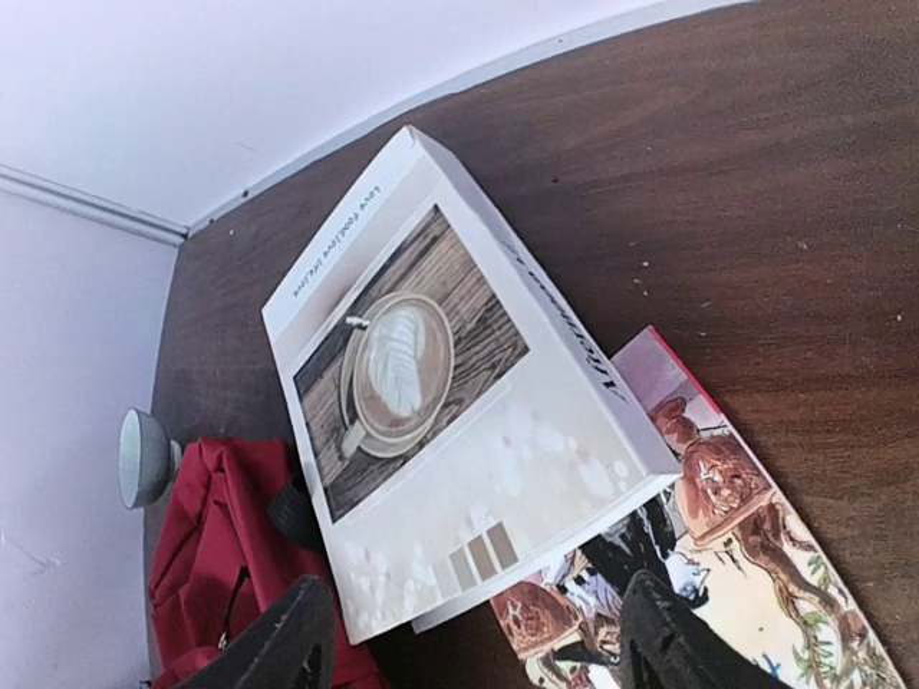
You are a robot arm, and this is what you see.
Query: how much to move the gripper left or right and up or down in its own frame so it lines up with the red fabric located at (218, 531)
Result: 16.4 centimeters left and 13.7 centimeters down
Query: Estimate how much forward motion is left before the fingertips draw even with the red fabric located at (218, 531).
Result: roughly 13.8 centimeters
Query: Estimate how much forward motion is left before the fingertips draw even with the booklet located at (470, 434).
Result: roughly 8.7 centimeters
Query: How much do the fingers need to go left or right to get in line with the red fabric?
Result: 16.4 centimeters left
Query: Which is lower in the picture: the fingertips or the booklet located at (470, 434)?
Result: the fingertips
